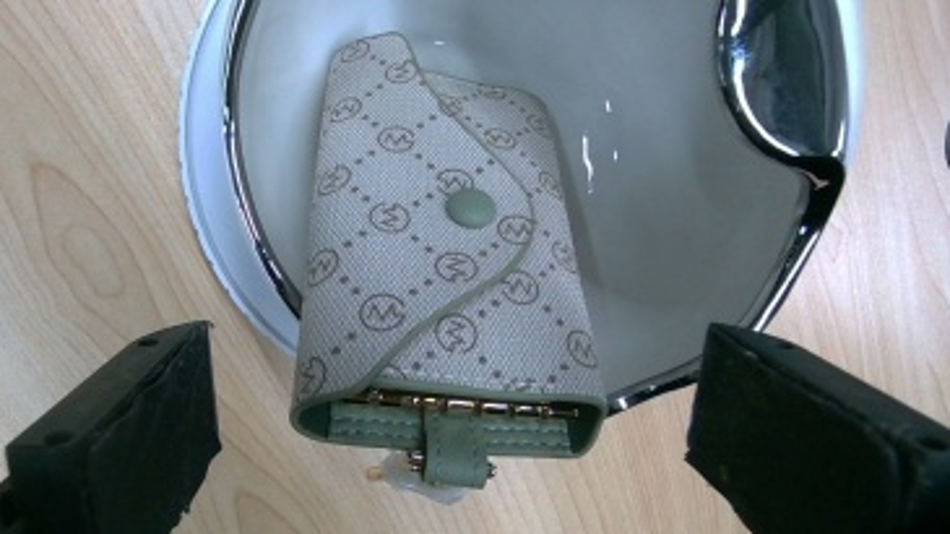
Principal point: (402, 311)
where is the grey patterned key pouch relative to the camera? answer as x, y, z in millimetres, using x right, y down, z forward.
8, 10, 106
